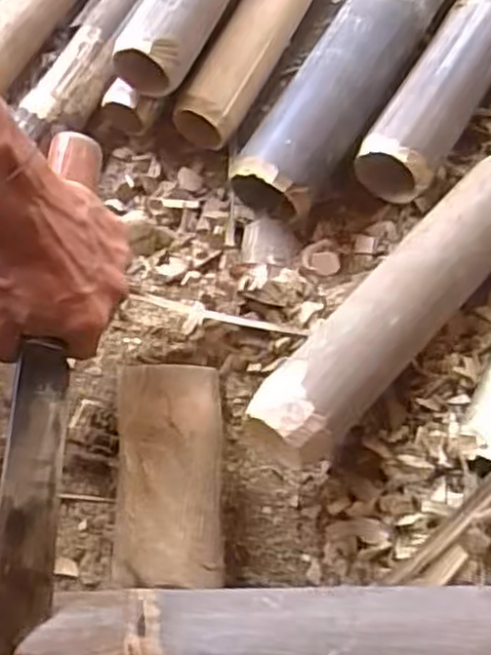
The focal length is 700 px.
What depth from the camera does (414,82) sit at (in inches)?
21.88

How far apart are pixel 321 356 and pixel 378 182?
17.9 centimetres

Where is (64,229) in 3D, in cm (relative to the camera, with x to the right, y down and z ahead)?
(-9.9, -5.4, 37.7)

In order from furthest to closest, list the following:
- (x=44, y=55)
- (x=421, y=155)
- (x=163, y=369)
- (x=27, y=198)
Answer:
(x=44, y=55) > (x=421, y=155) > (x=163, y=369) > (x=27, y=198)

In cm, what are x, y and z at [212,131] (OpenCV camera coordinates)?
(-2.6, -15.4, 53.9)

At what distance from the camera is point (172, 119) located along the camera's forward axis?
550 mm

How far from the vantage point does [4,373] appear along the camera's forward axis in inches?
20.11

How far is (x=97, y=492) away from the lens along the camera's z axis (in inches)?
19.64

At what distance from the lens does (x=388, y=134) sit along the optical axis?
1.734 ft

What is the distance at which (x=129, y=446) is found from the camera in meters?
0.470

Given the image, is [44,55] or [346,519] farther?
[44,55]

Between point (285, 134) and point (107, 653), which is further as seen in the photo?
point (285, 134)

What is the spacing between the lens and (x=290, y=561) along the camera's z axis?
49.7 centimetres

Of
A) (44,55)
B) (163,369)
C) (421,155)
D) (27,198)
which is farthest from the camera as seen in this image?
(44,55)

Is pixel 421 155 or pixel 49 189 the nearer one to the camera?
pixel 49 189

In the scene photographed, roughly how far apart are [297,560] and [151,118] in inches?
13.64

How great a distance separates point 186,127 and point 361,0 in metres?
0.182

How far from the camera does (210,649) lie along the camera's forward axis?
385 millimetres

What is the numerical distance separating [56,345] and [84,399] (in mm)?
113

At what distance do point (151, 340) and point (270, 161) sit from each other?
0.160m

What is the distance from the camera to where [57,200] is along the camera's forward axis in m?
0.375

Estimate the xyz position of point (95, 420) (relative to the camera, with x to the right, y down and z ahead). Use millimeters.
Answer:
(-107, 65, 505)

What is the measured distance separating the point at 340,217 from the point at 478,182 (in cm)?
10.8
